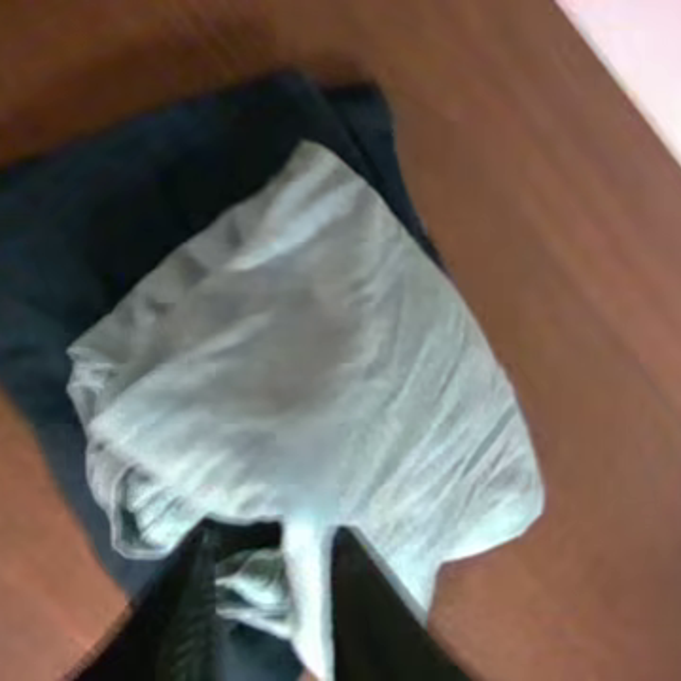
the dark navy fabric garment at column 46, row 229 distance along gripper axis:
0.199 metres.
sideways offset of the cloth at column 296, row 398 from fingertips:
0.008 metres right.
the dark navy fabric garment left-right offset relative to the gripper:
0.104 metres left.
measured depth of the cloth at column 296, row 398:
0.263 metres.
